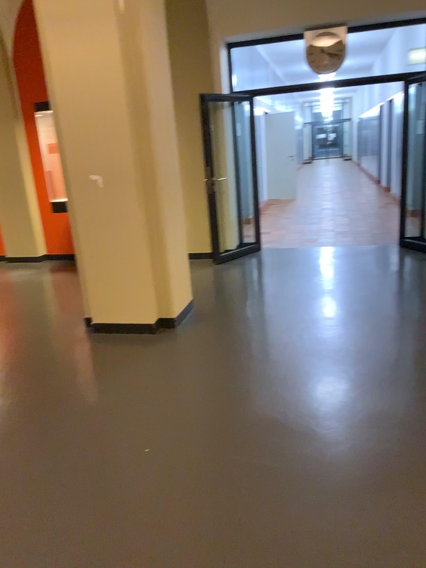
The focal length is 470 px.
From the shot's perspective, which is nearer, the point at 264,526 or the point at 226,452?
the point at 264,526

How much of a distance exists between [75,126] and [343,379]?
2.58 m

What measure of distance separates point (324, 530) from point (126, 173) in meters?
2.67

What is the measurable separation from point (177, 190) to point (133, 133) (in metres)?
0.61

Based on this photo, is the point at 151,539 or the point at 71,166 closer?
the point at 151,539

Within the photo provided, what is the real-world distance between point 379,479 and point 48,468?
1.52 meters

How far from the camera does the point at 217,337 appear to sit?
12.0 feet

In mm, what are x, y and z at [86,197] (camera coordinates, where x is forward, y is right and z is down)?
(3633, -965, -617)

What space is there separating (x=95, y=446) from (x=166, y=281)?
1.68 m

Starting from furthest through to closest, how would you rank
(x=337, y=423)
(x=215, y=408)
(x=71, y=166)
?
(x=71, y=166) → (x=215, y=408) → (x=337, y=423)

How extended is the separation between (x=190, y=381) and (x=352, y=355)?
1.10m

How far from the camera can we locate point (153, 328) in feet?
12.8

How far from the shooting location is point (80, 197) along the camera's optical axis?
3.66 meters

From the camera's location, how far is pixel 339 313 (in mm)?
3941

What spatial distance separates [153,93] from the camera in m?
3.56

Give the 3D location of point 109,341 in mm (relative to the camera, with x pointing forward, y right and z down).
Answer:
(3717, -813, 503)

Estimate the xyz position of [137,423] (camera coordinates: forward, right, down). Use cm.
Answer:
(257, -40, 79)

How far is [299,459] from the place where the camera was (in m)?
2.18

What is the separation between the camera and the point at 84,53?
3.31 m

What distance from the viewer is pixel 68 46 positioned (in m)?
3.33

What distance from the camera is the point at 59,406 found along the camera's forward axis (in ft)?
9.23

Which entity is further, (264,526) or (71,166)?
(71,166)

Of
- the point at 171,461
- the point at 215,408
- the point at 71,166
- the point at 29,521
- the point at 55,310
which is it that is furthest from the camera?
the point at 55,310
